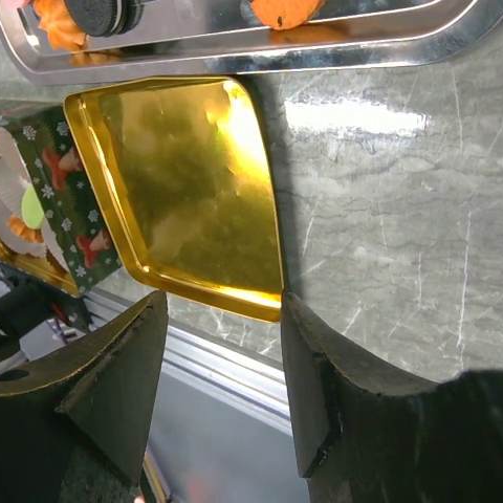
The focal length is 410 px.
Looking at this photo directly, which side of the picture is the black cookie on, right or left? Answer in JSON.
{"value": "left"}

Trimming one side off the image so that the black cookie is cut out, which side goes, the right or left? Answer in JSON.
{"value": "left"}

